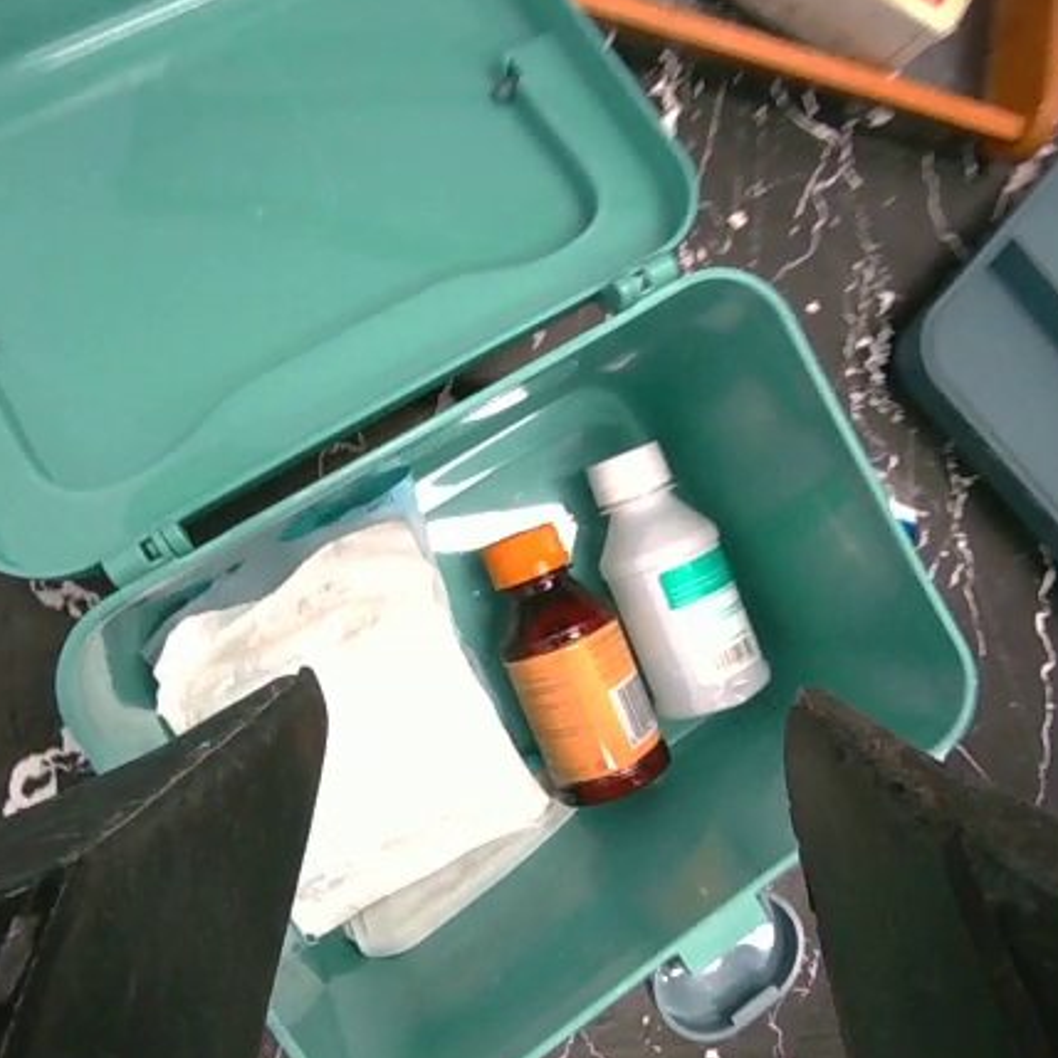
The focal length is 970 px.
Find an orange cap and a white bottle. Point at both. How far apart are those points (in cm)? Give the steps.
Orange cap: pixel (525, 557), depth ≈ 33.8 cm
White bottle: pixel (663, 564), depth ≈ 34.5 cm
Offset across the image ≈ 4.9 cm
Depth offset = 34.5 − 33.8 = 0.7 cm
Distance = √(offset across the image² + depth offset²) = √(4.9² + 0.7²) = 4.9 cm
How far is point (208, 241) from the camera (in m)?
0.274
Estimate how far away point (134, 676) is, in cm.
28.8
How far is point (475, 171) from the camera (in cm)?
28.9
